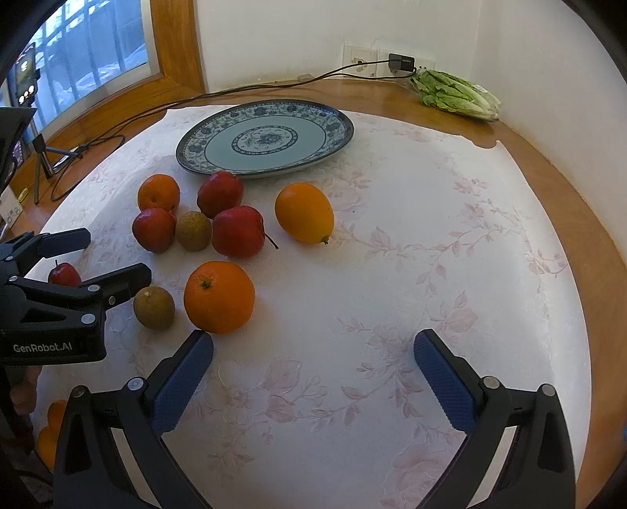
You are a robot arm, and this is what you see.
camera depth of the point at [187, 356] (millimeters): 79
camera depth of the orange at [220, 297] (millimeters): 98
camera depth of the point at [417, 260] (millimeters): 138
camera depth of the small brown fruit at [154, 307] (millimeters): 101
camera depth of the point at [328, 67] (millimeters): 437
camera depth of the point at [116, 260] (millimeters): 135
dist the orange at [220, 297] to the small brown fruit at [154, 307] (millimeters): 41
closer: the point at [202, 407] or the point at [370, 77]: point at [202, 407]
